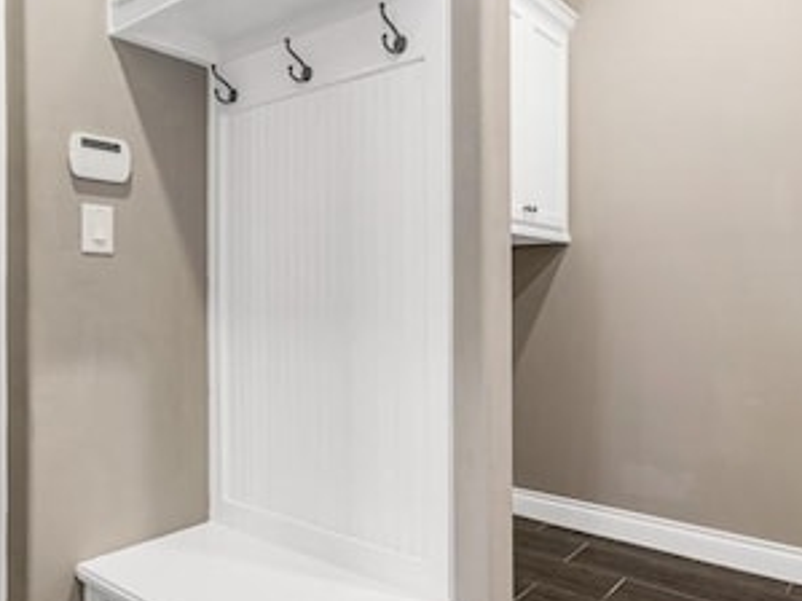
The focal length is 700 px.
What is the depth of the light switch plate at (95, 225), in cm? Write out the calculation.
Edges: (97, 203), (97, 255)
True span: about 12.7 cm
Span in the image = 255 - 203 = 52 px
Depth = focal length * true span / span in the image = 700 * 12.7 / 52 = 171.0 cm
